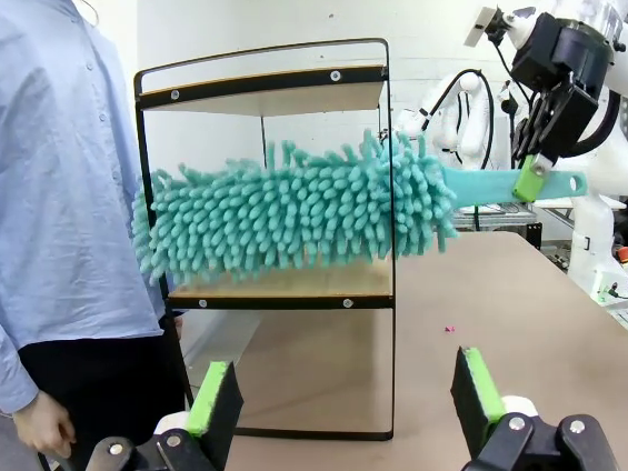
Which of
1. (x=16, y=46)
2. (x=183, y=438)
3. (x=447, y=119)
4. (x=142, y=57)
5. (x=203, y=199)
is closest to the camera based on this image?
(x=183, y=438)

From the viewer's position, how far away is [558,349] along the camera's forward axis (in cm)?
46.9

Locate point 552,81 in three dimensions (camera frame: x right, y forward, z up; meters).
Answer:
(0.201, 0.282, 0.134)

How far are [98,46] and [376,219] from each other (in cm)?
55.3

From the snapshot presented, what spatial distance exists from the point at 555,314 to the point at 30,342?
77.2cm

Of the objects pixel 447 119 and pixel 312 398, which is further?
pixel 447 119

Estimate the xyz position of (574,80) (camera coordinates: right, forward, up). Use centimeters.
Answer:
(20.8, 26.0, 12.8)

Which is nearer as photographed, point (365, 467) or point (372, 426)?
point (365, 467)

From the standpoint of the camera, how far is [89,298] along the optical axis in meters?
0.47

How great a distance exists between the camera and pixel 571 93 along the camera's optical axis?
24.5 centimetres

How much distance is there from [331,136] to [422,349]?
3.16 metres

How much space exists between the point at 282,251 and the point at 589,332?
0.50 metres

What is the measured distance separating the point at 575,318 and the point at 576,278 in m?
0.38

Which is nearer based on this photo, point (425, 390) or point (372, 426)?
point (372, 426)

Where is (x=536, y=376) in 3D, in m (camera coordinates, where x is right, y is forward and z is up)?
(0.275, 0.422, -0.171)

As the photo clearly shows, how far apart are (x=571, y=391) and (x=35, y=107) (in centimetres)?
73.4

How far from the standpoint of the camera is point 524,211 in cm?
189.7

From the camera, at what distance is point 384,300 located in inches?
12.39

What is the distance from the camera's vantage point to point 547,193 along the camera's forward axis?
0.29m

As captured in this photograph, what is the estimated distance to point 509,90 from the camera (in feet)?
7.16

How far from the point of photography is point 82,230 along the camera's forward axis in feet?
1.53

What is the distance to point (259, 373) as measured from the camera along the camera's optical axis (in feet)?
1.62

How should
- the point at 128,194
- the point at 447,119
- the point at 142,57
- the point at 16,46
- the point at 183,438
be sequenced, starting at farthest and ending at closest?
the point at 447,119 → the point at 142,57 → the point at 128,194 → the point at 16,46 → the point at 183,438
